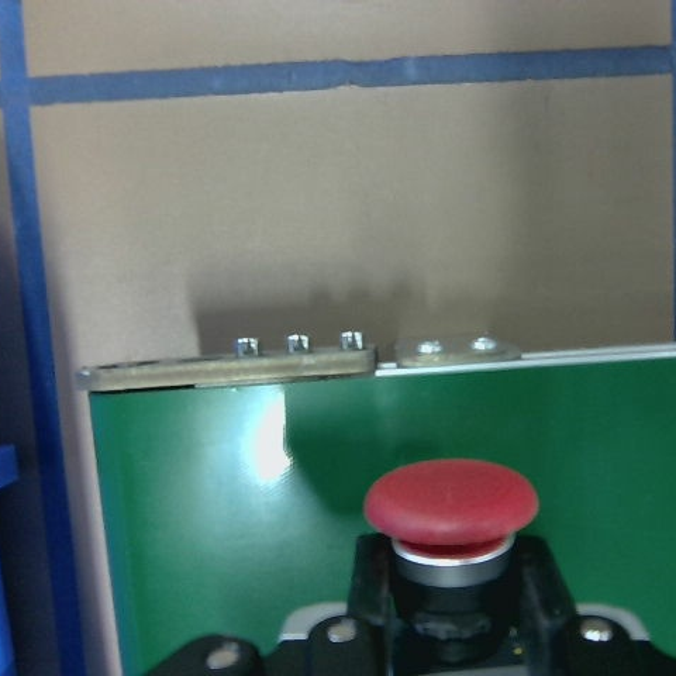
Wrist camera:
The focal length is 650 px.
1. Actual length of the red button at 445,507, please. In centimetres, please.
4.0
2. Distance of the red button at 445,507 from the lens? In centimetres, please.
14.6
